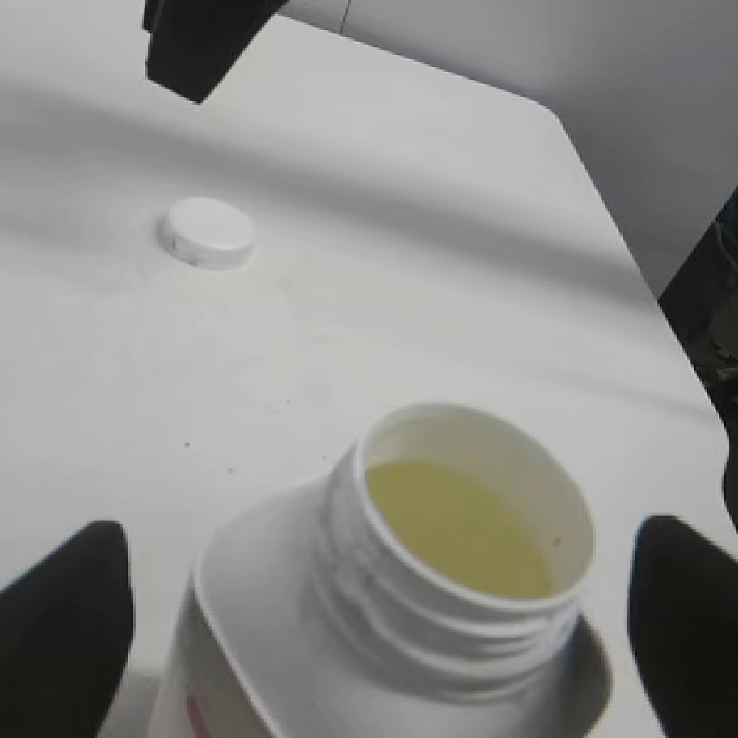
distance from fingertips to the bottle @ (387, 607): 0.025 metres
